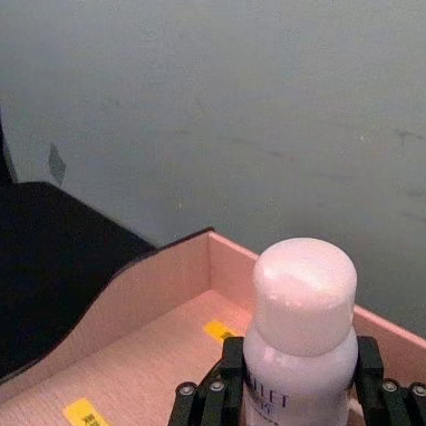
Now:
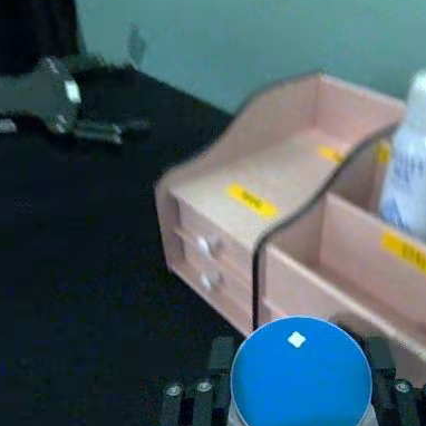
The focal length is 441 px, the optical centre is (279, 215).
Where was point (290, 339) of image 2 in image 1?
out of view
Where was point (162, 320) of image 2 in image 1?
out of view
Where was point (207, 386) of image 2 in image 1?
on the gripper
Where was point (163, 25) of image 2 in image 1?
[78, 146]
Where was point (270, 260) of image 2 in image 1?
out of view
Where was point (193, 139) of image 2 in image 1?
[97, 281]
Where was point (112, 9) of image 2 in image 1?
[32, 127]
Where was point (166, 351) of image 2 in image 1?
out of view
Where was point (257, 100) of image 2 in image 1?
[118, 280]
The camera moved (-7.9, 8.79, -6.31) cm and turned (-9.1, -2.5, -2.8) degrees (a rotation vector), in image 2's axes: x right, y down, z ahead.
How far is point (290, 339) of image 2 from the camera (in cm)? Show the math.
Match in image 1: out of view, so can't triangulate
Depth by eye: about 15.4 cm
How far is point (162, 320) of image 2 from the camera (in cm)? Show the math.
Match in image 1: out of view, so can't triangulate
Depth by eye: about 34.4 cm
